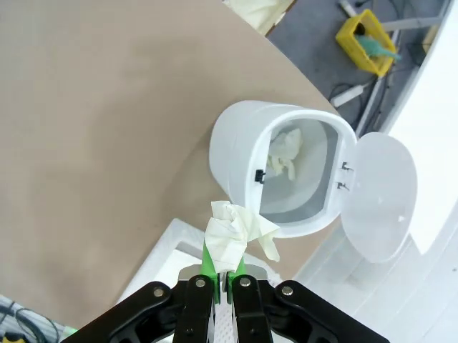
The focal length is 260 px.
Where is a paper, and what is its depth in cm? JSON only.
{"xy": [283, 149], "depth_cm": 35.7}
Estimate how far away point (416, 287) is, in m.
1.004
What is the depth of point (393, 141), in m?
0.187
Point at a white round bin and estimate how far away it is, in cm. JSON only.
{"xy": [304, 204], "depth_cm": 31.5}
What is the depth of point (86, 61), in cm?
26.1
